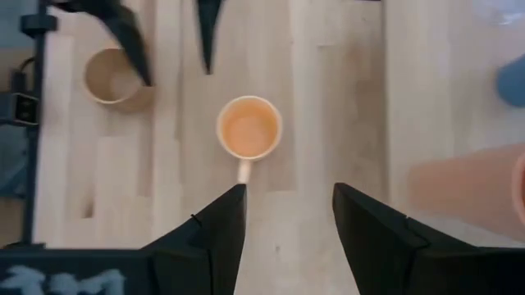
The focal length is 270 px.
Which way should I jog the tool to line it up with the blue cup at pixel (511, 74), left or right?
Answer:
Right
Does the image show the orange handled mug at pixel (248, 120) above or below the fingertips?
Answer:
Above
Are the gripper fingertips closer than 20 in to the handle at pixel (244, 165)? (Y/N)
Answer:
Y
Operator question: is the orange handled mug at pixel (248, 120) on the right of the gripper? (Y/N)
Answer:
N
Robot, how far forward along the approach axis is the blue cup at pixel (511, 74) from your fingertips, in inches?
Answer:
About 8.3 in
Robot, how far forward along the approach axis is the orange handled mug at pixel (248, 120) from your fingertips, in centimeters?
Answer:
About 32.7 cm
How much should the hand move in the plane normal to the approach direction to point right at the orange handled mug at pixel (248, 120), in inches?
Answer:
Left 1.4 in; down 2.1 in
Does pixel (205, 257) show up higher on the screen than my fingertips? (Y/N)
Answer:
N
